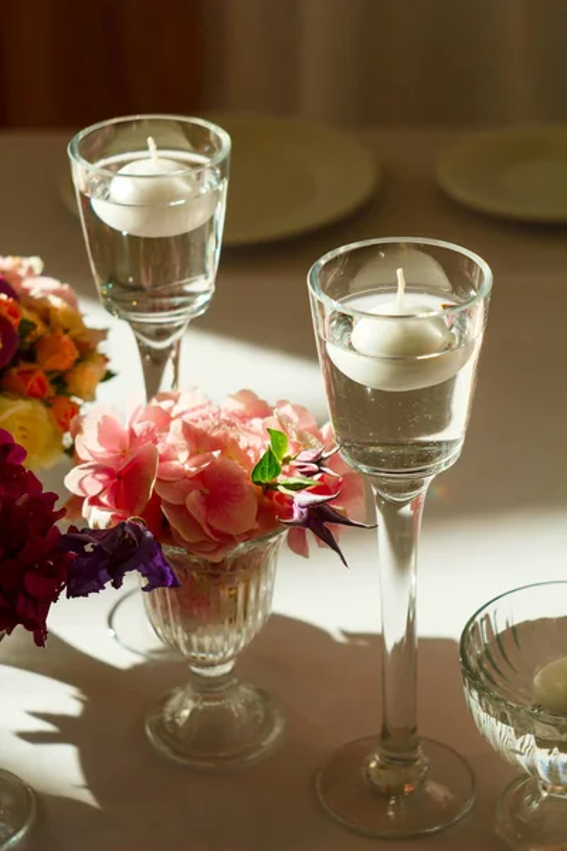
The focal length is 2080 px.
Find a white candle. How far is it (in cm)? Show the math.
Pixel: (400, 345)
Opposite edges: (329, 353), (468, 346)
Apparent span = √((468 - 329)² + (353 - 346)²) = 139 px
True span ≈ 5.1 cm
Distance from the camera = focal length × true span / apparent span = 2080 × 5.1 / 139 = 76.3 cm
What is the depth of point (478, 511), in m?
1.01
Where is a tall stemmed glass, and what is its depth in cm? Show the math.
Pixel: (397, 451)
Opposite edges: (397, 834), (401, 238)
Apparent span = √((401 - 397)² + (834 - 238)²) = 596 px
True span ≈ 22.8 cm
Distance from the camera = focal length × true span / apparent span = 2080 × 22.8 / 596 = 79.6 cm
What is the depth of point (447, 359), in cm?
76.3
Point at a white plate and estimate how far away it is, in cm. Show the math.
Pixel: (287, 178)
Opposite edges: (63, 197), (377, 169)
Apparent span = √((377 - 63)² + (197 - 169)²) = 315 px
True span ≈ 20.9 cm
Distance from the camera = focal length × true span / apparent span = 2080 × 20.9 / 315 = 138.0 cm
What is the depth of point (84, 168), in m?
0.94
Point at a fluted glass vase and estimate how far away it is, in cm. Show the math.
Pixel: (211, 654)
Opposite edges: (206, 768), (228, 552)
Apparent span = √((228 - 206)² + (768 - 552)²) = 217 px
True span ≈ 9.1 cm
Distance from the camera = focal length × true span / apparent span = 2080 × 9.1 / 217 = 87.2 cm
